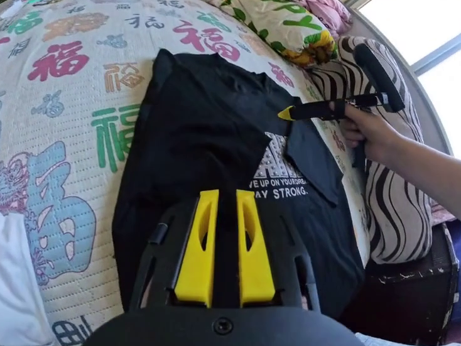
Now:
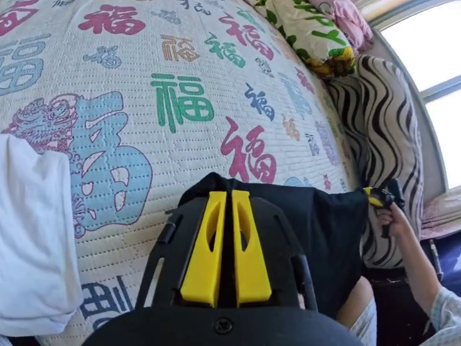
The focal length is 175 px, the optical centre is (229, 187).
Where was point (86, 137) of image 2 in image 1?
[37, 194]
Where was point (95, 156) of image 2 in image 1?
[46, 211]
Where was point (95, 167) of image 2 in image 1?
[46, 222]
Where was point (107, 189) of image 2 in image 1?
[58, 241]
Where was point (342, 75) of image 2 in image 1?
[325, 62]
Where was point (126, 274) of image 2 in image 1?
[87, 314]
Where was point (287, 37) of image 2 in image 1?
[259, 33]
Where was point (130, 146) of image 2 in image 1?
[73, 196]
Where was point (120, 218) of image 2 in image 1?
[73, 267]
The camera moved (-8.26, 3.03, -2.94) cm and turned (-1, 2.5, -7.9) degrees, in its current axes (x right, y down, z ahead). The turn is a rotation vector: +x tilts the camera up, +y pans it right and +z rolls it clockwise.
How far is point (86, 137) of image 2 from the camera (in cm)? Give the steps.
In image 1: (37, 194)
Lens distortion: too large to triangulate
Depth by eye: about 15.9 cm
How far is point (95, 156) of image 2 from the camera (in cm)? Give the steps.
In image 1: (46, 211)
Lens distortion: too large to triangulate
Depth by eye: about 16.2 cm
